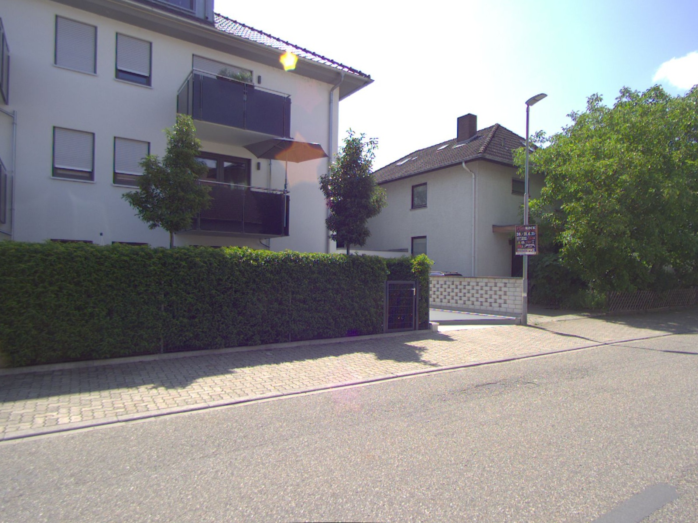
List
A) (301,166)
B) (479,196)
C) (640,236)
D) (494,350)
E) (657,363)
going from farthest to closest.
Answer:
(479,196) → (640,236) → (301,166) → (494,350) → (657,363)

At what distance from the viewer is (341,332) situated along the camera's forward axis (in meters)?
9.97

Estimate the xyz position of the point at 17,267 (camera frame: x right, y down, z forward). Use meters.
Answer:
(-4.97, 0.09, 6.31)

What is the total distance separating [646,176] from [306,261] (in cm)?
1380

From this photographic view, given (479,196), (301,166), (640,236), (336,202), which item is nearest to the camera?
(336,202)

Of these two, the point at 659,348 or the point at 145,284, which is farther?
the point at 659,348

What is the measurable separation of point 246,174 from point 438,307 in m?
8.04

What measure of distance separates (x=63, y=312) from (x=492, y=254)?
716 inches

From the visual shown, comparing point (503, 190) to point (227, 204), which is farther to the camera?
point (503, 190)

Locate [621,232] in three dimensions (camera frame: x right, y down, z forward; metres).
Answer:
(10.72, -1.11, 17.23)

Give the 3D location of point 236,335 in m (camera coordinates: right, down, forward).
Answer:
(-2.19, 1.38, 8.28)

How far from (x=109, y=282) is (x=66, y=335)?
3.27 ft

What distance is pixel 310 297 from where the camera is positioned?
9.26 m

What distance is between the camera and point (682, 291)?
2056 centimetres

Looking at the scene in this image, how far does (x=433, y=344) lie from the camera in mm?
9128

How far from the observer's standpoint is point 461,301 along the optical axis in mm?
15061

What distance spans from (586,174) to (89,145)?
658 inches

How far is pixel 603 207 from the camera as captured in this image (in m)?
15.3

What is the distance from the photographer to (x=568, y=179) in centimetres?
1739

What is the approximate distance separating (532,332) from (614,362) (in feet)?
11.9

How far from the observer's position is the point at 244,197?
11825 millimetres

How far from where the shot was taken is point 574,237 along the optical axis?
1573 centimetres

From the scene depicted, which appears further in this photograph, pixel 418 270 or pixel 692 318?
pixel 692 318
